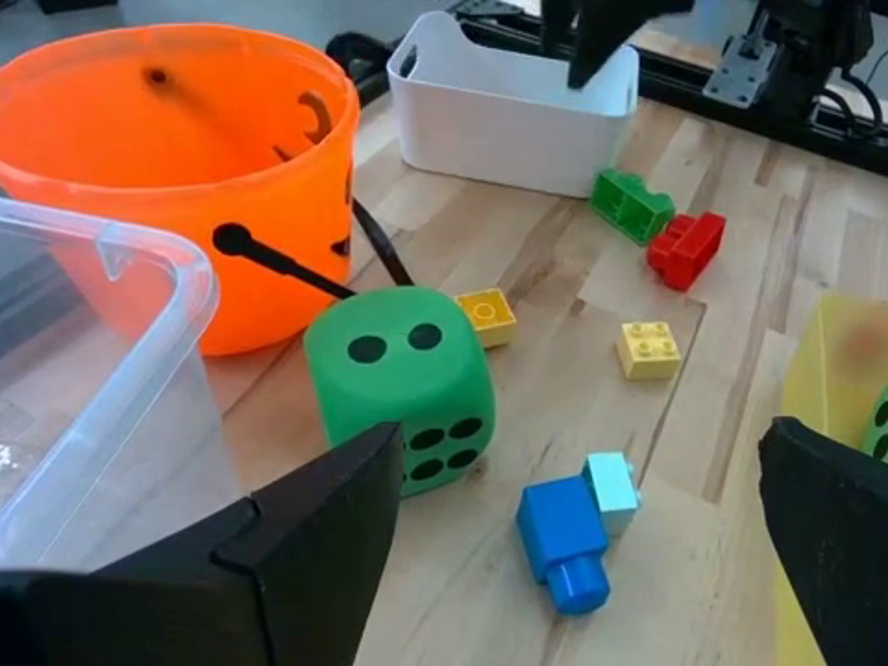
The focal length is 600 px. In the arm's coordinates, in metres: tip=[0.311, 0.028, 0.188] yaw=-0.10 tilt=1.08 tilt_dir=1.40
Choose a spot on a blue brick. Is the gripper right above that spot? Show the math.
Blue brick: pixel (561, 526)
Going straight down, the gripper lands: below the image
Offset right in the image ≈ 0.028 m
Offset up in the image ≈ 0.064 m
Image right, in the arm's axes = (cos(yaw), sin(yaw)) = (cos(-0.10), sin(-0.10)) = (0.995, -0.100)
Image up, in the arm's axes = (-sin(yaw), cos(yaw)) = (0.100, 0.995)
Move = offset right × image right + offset up × image up = 0.028 × (0.995, -0.100) + 0.064 × (0.100, 0.995) = (0.034, 0.061) m
Target = tip + move = (0.311, 0.028) + (0.034, 0.061) = (0.345, 0.089) m
Distance to move = √(0.034² + 0.061²) = 0.070 m
Lined up (within 0.02 m)? 0.070 ≥ 0.02, so no
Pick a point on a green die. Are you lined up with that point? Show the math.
Green die: pixel (393, 348)
Going straight down, the gripper lands: below the image
Offset right in the image ≈ -0.057 m
Offset up in the image ≈ 0.123 m
Image right, in the arm's axes = (cos(yaw), sin(yaw)) = (cos(-0.10), sin(-0.10)) = (0.995, -0.100)
Image up, in the arm's axes = (-sin(yaw), cos(yaw)) = (0.100, 0.995)
Move = offset right × image right + offset up × image up = -0.057 × (0.995, -0.100) + 0.123 × (0.100, 0.995) = (-0.044, 0.128) m
Target = tip + move = (0.311, 0.028) + (-0.044, 0.128) = (0.267, 0.156) m
Distance to move = √((-0.044)² + 0.128²) = 0.135 m
Lined up (within 0.02 m)? 0.135 ≥ 0.02, so no
